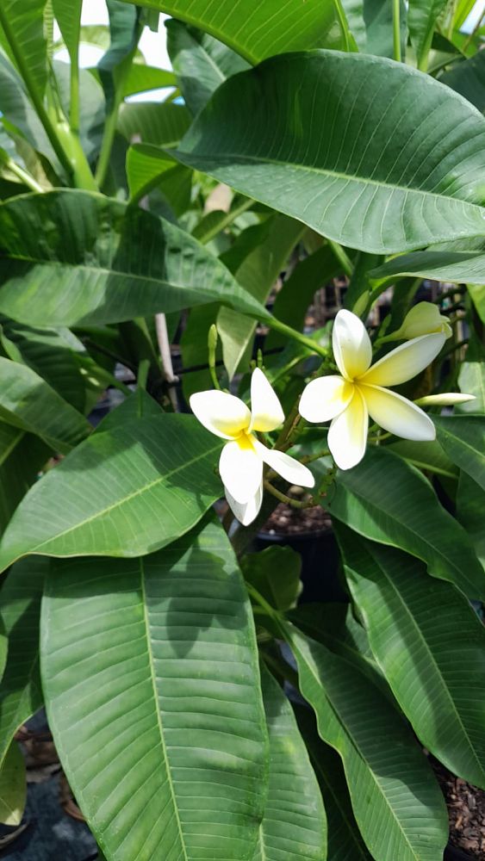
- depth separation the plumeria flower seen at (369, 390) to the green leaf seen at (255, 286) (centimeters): 25.9
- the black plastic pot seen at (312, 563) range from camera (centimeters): 91.9
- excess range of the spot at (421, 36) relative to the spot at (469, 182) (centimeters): 12.7
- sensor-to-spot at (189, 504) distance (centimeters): 46.3
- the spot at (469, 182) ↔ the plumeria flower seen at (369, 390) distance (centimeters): 10.6
